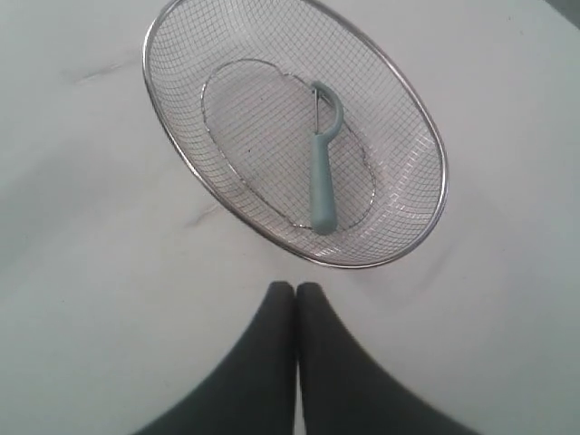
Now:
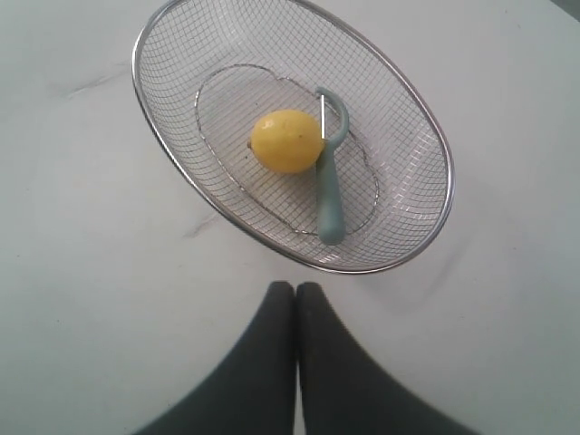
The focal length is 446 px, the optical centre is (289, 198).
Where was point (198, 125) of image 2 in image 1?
[204, 117]
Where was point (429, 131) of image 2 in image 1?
[426, 134]
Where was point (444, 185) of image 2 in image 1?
[438, 186]
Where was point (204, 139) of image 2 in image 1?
[209, 131]
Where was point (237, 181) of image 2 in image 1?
[239, 174]
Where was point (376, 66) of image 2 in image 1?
[379, 67]
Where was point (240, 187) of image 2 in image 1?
[242, 179]
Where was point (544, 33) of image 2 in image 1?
[545, 40]
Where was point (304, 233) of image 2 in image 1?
[302, 227]
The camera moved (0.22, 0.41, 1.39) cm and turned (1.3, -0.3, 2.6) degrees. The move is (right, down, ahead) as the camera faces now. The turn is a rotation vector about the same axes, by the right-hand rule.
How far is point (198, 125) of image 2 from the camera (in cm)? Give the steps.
Same point in image 1: (204, 117)
Lens distortion: small
With the camera's turn undone = (204, 117) rotated by (-1.3, 0.3, -2.6) degrees = (203, 131)
Parallax in y = 131 − 125 = 6 px, too small to triangulate
Estimated depth ≈ 43.1 cm
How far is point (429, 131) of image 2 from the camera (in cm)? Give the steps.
Same point in image 1: (426, 134)
Lens distortion: small
With the camera's turn undone = (426, 134) rotated by (-1.3, 0.3, -2.6) degrees = (425, 138)
Parallax in y = 138 − 131 = 7 px, too small to triangulate
Estimated depth ≈ 39.8 cm
